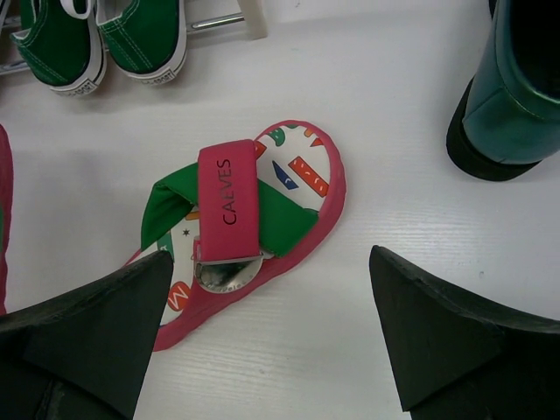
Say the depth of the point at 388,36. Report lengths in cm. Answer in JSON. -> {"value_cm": 33.4}
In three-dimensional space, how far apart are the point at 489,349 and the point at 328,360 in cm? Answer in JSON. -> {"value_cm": 25.2}
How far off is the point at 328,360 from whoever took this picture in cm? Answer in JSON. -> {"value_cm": 29.5}
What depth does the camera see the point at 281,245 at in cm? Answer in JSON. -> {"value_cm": 27.0}
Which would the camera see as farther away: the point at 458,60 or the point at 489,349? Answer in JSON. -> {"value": "point at 458,60"}
